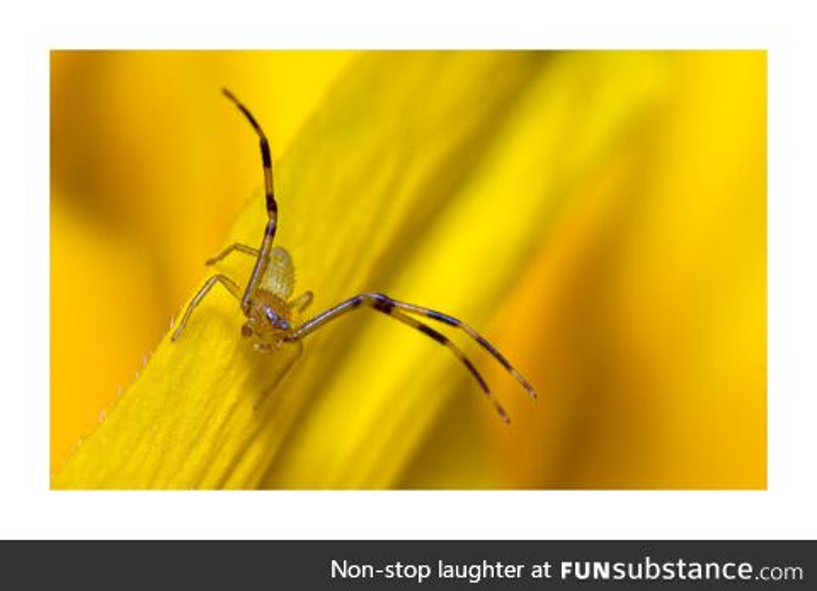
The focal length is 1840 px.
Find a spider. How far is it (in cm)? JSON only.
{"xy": [281, 286], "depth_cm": 6.5}
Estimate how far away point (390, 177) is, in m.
0.062
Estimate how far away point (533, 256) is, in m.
0.066
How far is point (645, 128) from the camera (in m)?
0.067
